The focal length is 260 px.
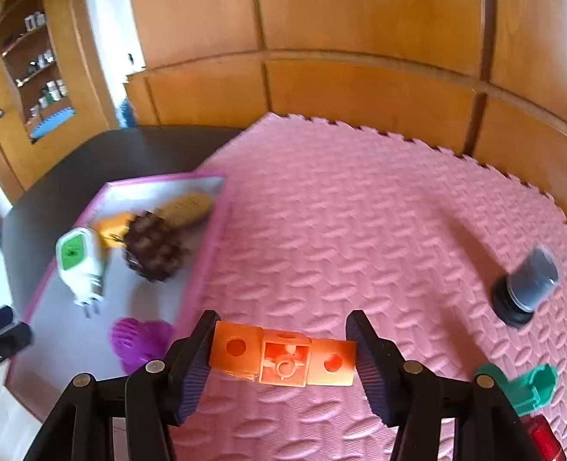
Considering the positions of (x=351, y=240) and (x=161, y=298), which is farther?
(x=351, y=240)

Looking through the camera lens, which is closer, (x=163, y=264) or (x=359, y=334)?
(x=359, y=334)

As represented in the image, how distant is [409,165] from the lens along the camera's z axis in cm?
33.5

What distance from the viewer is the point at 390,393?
64 mm

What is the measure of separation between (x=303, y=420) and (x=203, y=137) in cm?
53.3

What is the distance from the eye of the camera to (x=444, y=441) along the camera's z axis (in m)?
0.11

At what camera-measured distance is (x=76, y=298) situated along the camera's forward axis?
209 mm

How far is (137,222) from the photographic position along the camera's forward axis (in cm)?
20.1

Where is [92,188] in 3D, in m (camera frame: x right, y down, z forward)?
(-0.406, -0.096, 0.452)

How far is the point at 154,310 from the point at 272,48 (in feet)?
1.48

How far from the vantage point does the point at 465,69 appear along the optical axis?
0.875 ft

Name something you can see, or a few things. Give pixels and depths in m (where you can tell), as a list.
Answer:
- pink foam mat (332, 223): 0.265 m
- dark cylinder (524, 286)

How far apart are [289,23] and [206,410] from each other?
0.52 meters

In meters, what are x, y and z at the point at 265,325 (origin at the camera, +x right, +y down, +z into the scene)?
(-0.014, 0.073, 0.193)

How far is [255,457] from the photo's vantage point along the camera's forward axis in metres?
0.12

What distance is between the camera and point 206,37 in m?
0.42

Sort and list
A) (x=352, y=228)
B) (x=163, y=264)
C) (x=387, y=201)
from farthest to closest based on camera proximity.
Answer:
(x=387, y=201)
(x=352, y=228)
(x=163, y=264)

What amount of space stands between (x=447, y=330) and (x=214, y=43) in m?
0.60
